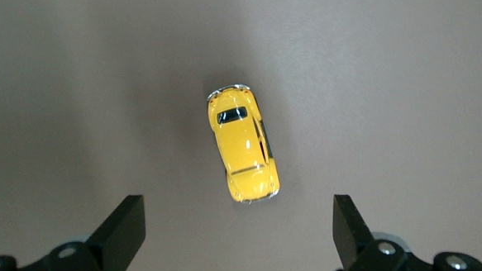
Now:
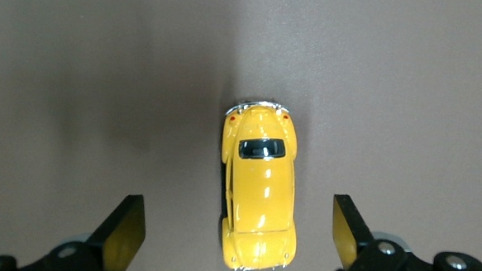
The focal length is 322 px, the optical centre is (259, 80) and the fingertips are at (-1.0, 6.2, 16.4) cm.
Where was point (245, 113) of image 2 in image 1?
[219, 96]
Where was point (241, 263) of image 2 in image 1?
[243, 196]
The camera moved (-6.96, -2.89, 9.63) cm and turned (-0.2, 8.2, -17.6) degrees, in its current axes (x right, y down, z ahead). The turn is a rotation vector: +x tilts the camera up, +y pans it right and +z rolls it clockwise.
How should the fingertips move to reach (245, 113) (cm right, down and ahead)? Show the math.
In image 1: (219, 96)
Lens distortion: small
Without the rotation = (219, 96) rotated by (0.2, -8.2, 17.6) degrees = (169, 75)
Parallax in x = 169 − 245 = -76 px
Pixels from centre = 169 − 259 = -90 px
Depth = (focal length × move right − pixels from centre × move ahead) / parallax = (322 × (-6.96) − (-90) × 9.63) / (-76) = (-2241.12 − (-866.7)) / (-76) = -1374.42 / (-76) = 18.1 cm
Right of the camera = (x − centre x) × depth / focal length = (245 − 259) × 18.1 / 322 = -0.8 cm
Down from the camera = (y − centre y) × depth / focal length = (113 − 80) × 18.1 / 322 = 1.9 cm
From the fingertips = (right, down, depth) − fingertips = (-0.8, 1.9, 18.1) − (-1.0, 6.2, 16.4) = (0.2, -4.3, 1.7) cm
Between the fingers? no
